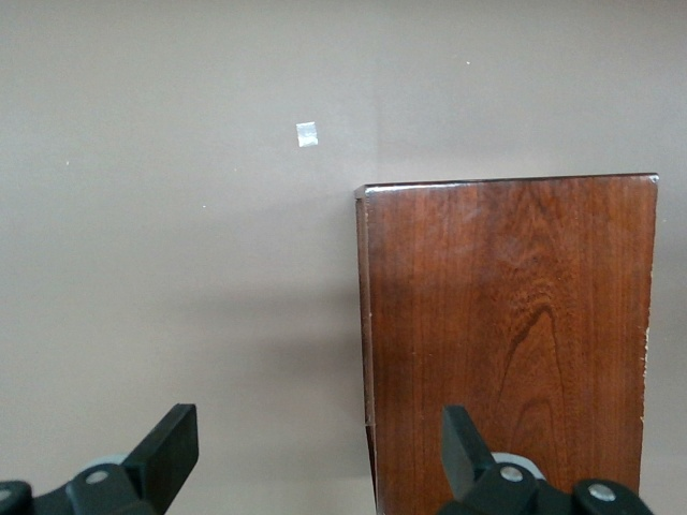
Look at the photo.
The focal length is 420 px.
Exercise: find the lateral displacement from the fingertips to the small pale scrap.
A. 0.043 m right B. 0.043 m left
B. 0.043 m left

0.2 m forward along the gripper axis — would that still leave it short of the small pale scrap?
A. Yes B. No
A. Yes

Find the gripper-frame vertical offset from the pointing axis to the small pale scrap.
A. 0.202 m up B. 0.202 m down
A. 0.202 m up

